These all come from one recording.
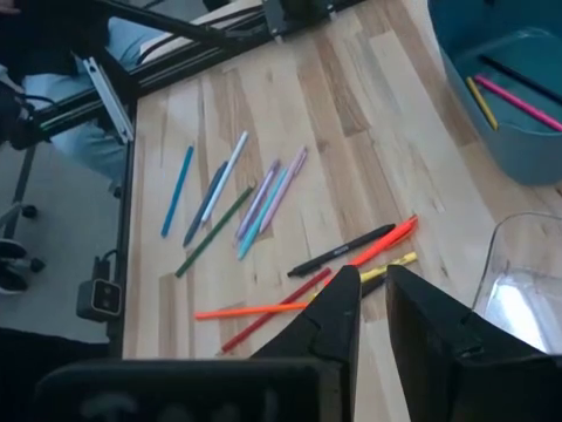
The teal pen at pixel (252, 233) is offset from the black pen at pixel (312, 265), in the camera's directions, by 8.3 centimeters to the left, 3.6 centimeters up and 4.8 centimeters forward.
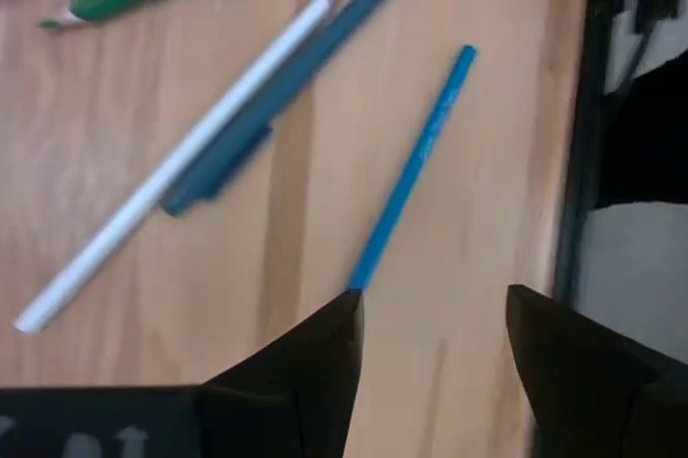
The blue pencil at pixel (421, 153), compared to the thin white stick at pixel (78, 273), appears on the right side in the image.
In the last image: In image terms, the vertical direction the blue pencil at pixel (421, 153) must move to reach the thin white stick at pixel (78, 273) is down.
